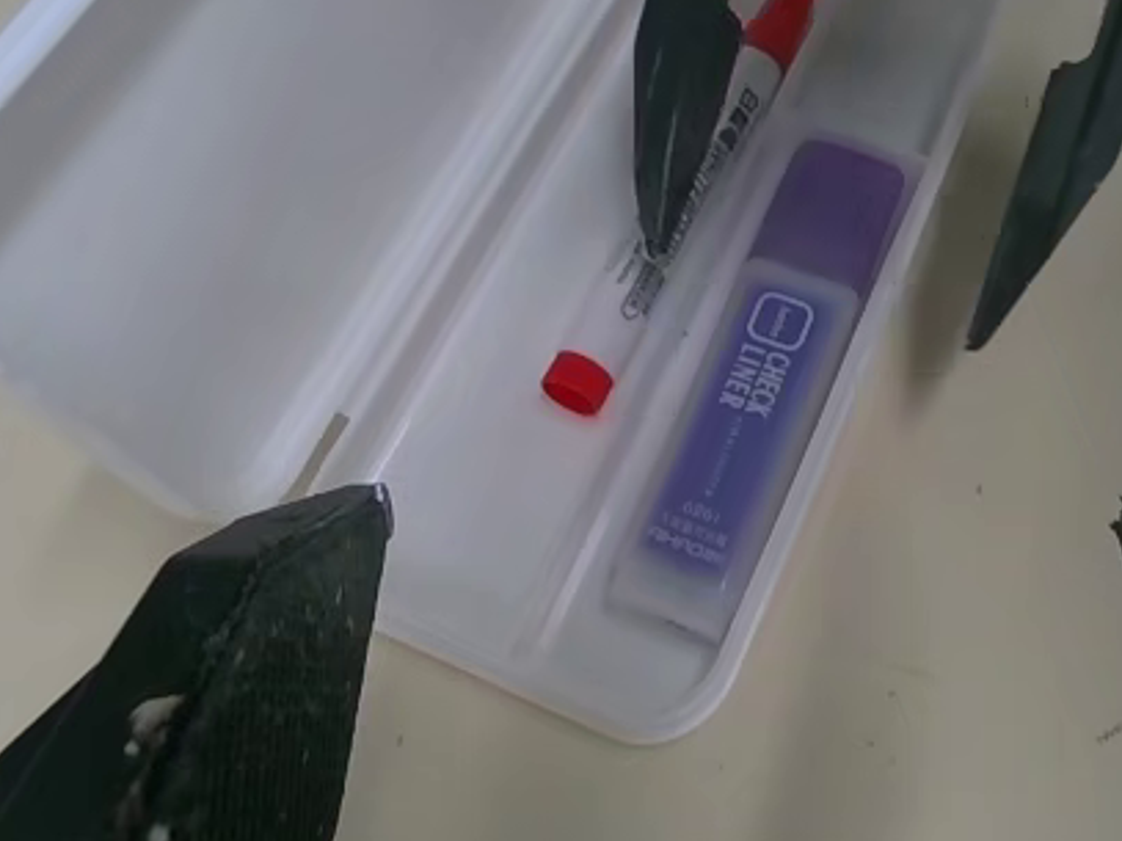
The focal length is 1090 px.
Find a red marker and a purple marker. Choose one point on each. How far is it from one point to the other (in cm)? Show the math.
Red marker: pixel (585, 368), depth ≈ 22.6 cm
Purple marker: pixel (836, 208), depth ≈ 22.8 cm
Difference in the image plane ≈ 6.2 cm
Depth difference = 22.8 - 22.6 = 0.2 cm
Straight-line distance = √(difference in the image plane² + depth difference²) = √(6.2² + 0.2²) = 6.2 cm
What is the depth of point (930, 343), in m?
0.233
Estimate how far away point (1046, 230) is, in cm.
19.5
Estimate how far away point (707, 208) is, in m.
0.244
